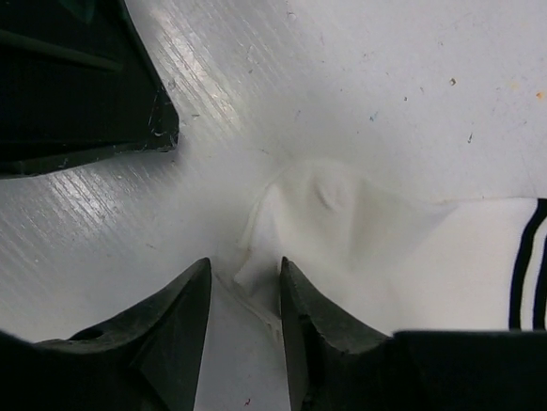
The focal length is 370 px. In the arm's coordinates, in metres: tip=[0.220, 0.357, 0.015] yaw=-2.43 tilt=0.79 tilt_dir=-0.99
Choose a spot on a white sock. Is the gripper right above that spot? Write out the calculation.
White sock: at (403, 263)
Spot straight below the gripper: (243, 267)
Gap right in the image ≈ 0.072 m
Gap up in the image ≈ -0.001 m
Image right, in the arm's axes = (cos(yaw), sin(yaw)) = (cos(-2.43), sin(-2.43)) = (-0.757, -0.653)
Image up, in the arm's axes = (-sin(yaw), cos(yaw)) = (0.653, -0.757)
Move = gap right * image right + gap up * image up = 0.072 * (-0.757, -0.653) + (-0.001) * (0.653, -0.757) = (-0.055, -0.046) m
New position = tip + move = (0.220, 0.357) + (-0.055, -0.046) = (0.165, 0.311) m
Length of the move = sqrt((-0.055)^2 + (-0.046)^2) = 0.072 m
Lined up (within 0.02 m)? 0.072 >= 0.02, so no
